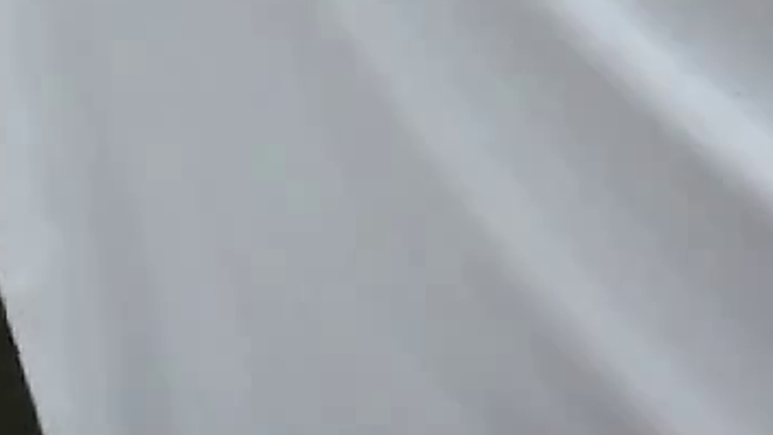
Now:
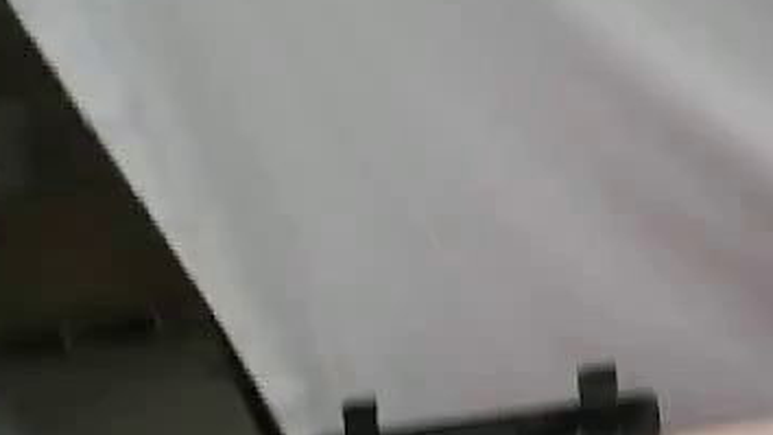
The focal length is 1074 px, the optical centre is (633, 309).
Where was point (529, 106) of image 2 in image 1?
[445, 386]
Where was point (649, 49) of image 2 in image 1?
[561, 349]
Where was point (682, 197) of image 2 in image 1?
out of view
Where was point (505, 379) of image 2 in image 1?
out of view
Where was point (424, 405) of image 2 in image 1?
out of view
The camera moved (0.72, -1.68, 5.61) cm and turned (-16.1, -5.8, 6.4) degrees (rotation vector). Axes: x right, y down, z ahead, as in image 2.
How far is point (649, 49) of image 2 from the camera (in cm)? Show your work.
In image 1: (561, 349)
Lens distortion: small
Without the rotation = (561, 349) rotated by (16.1, 5.8, -6.4) degrees = (658, 44)
Disparity in x = 658 − 649 = 9 px, too small to triangulate
Estimated depth ≈ 66.4 cm
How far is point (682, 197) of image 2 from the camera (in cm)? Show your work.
In image 1: out of view, so can't triangulate
Estimated depth ≈ 71.2 cm
